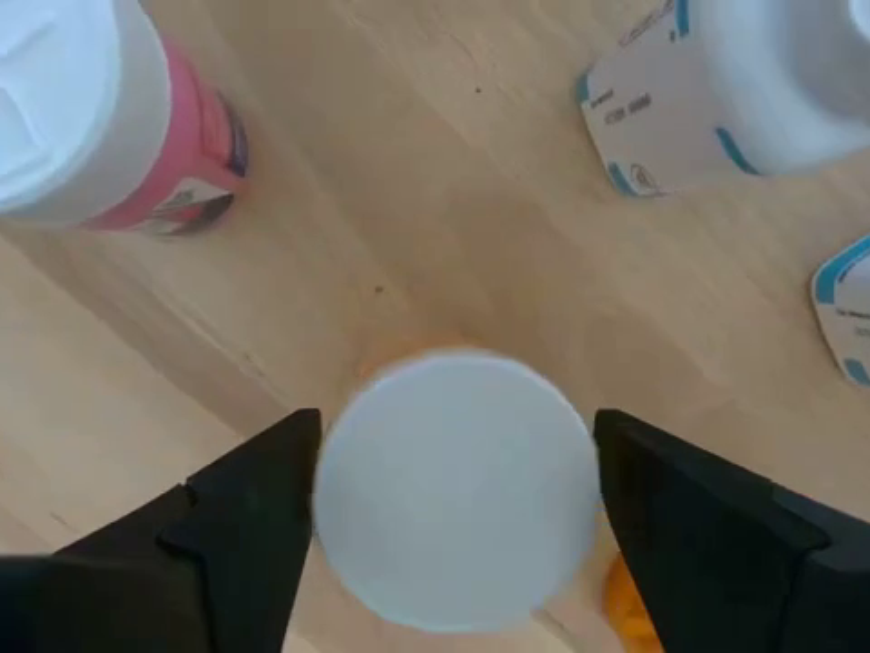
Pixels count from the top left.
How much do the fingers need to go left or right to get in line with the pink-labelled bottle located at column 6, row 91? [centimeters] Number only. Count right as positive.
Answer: -5.8
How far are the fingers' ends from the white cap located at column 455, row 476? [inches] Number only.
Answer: 0.7
